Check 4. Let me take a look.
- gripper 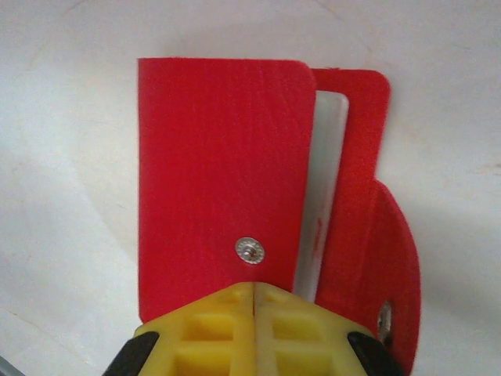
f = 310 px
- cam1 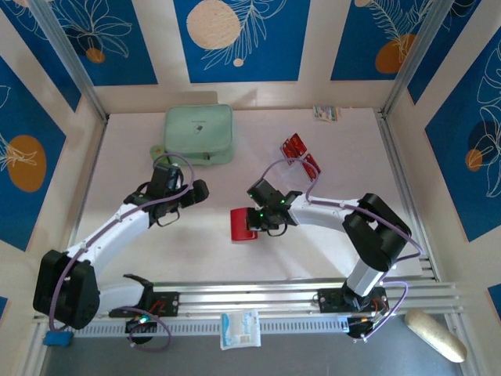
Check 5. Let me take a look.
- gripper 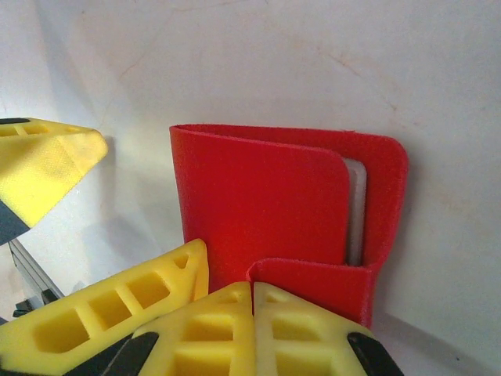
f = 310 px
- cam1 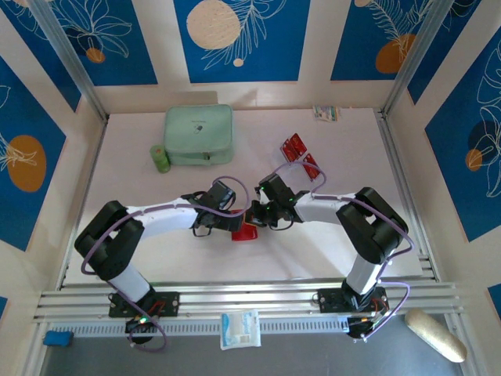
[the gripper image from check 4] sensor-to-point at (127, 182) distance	0.14 m
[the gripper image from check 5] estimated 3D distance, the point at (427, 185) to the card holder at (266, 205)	0.04 m
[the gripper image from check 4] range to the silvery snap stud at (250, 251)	0.09 m
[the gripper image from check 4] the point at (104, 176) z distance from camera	0.14 m
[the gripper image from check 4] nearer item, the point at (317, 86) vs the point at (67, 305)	the point at (317, 86)
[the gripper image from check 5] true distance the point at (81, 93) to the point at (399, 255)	0.19 m
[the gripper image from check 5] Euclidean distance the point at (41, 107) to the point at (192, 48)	0.20 m
